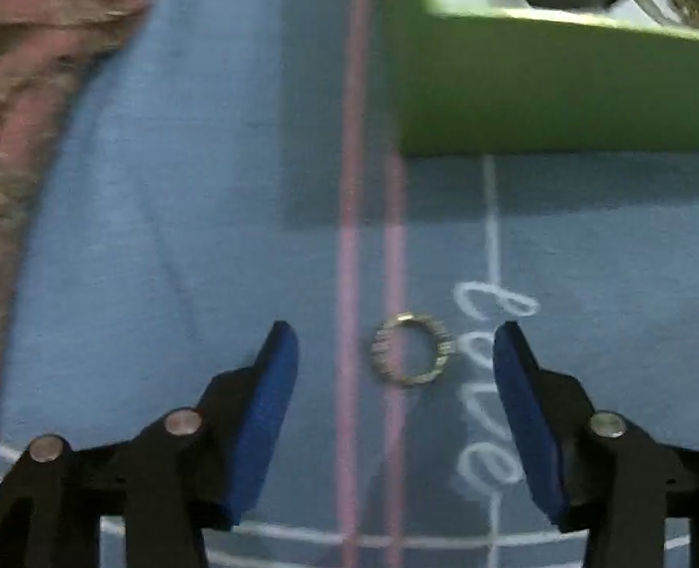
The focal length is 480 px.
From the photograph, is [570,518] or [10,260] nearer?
[570,518]

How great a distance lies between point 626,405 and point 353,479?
9.3 cm

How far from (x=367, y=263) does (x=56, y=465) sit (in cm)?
10.5

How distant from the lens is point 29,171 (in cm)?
13.7

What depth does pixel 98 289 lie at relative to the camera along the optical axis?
146 mm

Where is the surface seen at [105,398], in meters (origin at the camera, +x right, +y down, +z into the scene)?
(-0.080, 0.040, 0.141)

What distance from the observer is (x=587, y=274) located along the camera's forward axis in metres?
0.147

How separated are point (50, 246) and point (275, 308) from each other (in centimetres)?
8.6

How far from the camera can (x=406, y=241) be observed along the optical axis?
0.148 m

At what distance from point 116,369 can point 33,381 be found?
3.7 cm

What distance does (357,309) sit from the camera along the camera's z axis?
14.6 cm

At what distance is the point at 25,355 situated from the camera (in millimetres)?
143

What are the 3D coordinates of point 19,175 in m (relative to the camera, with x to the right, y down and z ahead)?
(-0.114, -0.031, 0.133)

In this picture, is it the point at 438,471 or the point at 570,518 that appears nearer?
the point at 570,518

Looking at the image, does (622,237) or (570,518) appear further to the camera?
(622,237)

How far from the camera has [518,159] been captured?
15.2cm

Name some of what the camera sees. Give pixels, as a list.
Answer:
- small silver patterned ring (411, 348)

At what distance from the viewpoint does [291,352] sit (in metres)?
0.119
